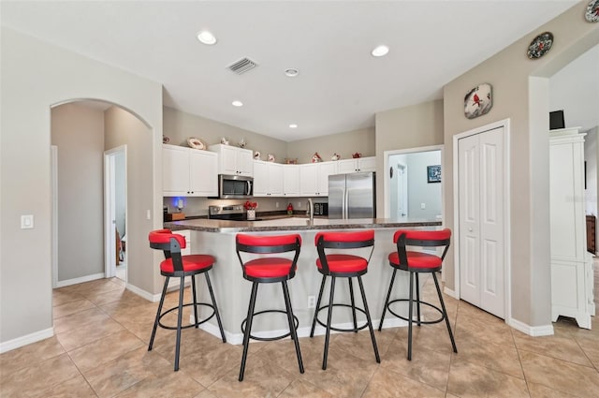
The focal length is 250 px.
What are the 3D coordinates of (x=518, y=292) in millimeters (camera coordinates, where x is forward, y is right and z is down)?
(2525, 2168, 929)

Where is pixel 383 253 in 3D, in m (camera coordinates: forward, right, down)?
(2.55, 0.84, 0.54)

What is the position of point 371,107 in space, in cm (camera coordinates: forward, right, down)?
(423, 119, -153)

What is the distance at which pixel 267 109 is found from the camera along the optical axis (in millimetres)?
4285

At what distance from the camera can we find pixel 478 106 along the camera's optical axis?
292 cm

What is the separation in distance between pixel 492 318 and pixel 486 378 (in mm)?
1176

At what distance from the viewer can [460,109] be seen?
3217mm

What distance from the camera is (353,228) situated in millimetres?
2297

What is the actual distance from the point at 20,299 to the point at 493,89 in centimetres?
509

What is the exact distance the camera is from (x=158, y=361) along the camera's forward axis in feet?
6.67

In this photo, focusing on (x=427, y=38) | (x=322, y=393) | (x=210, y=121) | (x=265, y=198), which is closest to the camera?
(x=322, y=393)

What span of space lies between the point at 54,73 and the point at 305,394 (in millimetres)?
3596

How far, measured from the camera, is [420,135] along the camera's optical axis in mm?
4082

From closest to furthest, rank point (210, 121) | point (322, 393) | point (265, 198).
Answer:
point (322, 393), point (210, 121), point (265, 198)

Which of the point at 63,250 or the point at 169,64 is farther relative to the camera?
the point at 63,250

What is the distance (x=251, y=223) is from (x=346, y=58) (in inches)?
80.3

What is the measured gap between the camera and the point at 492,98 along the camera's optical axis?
2762mm

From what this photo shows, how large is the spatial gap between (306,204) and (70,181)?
14.8ft

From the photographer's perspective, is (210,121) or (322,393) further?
(210,121)

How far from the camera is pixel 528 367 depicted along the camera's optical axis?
1935 mm

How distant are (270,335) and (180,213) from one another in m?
2.53

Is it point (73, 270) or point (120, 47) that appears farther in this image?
point (73, 270)

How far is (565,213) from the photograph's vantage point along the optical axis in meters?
2.54
